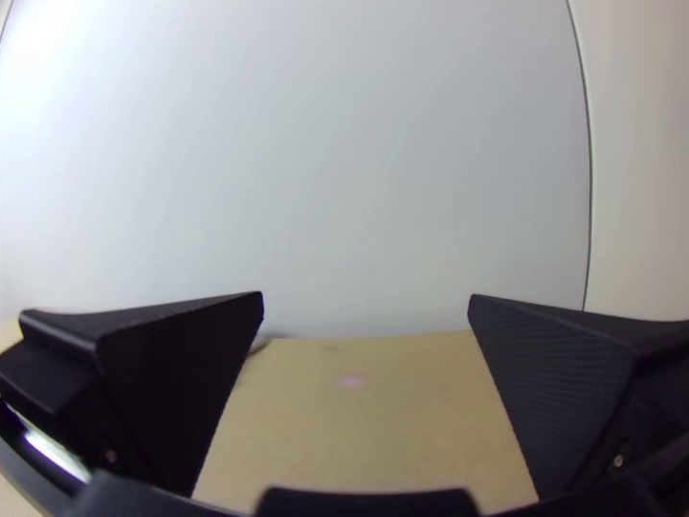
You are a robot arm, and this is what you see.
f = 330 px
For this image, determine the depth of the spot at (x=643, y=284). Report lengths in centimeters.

61.5 centimeters, roughly.

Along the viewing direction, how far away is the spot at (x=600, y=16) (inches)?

Somewhere near 17.6 inches.

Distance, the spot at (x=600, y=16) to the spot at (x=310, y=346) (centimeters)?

Roughly 100.6 centimeters.

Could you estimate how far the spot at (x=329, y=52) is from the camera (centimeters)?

Looks like 51.5 centimeters.

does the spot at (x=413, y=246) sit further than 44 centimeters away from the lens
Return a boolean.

true

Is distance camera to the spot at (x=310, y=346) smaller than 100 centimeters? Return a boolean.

true

